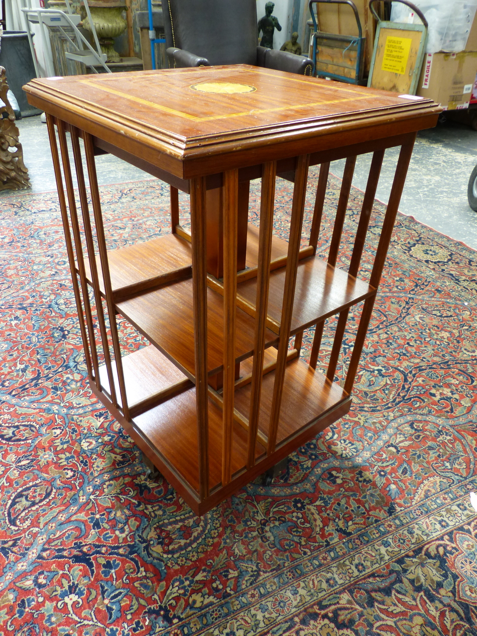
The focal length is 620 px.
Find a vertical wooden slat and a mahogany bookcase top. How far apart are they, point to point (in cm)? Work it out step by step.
Vertical wooden slat: pixel (199, 324), depth ~ 96.1 cm
Mahogany bookcase top: pixel (224, 112), depth ~ 96.3 cm
Offset in the image plane ~ 32.9 cm
Depth offset = 96.3 - 96.1 = 0.2 cm
Straight-line distance = sqrt(offset in the image plane**2 + depth offset**2) = sqrt(32.9**2 + 0.2**2) = 32.9 cm
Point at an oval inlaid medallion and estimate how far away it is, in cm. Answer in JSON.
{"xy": [222, 87], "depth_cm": 114.2}
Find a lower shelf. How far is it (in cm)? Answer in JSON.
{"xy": [181, 419], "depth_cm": 132.6}
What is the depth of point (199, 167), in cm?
83.4
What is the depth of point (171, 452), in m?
1.251
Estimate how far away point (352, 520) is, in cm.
129.1
